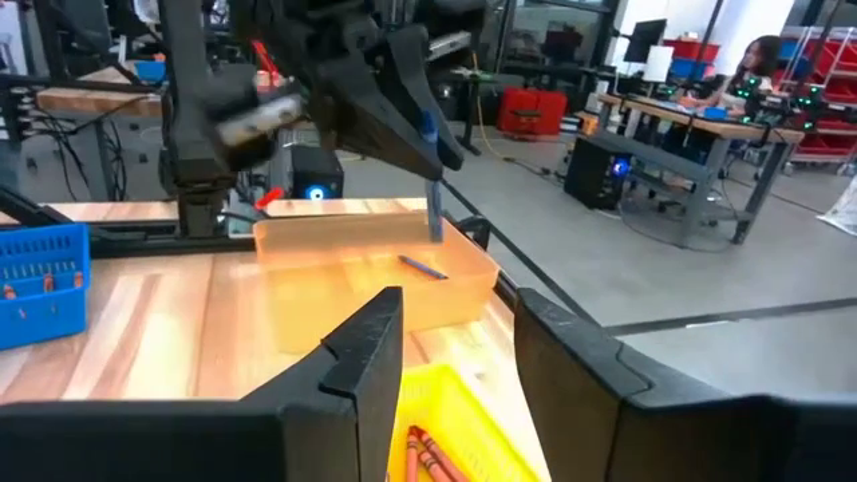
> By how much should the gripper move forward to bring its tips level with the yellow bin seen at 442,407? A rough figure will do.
Roughly 19 centimetres.
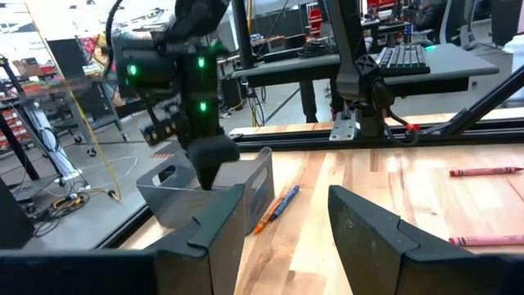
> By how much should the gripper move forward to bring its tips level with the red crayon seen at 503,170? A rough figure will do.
Roughly 26 centimetres.
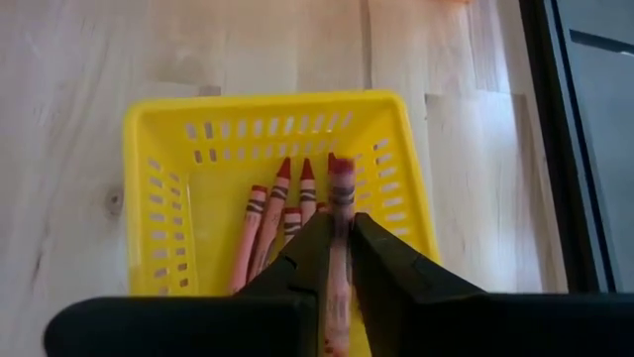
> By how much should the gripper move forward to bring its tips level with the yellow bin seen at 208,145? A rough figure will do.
Roughly 5 centimetres.
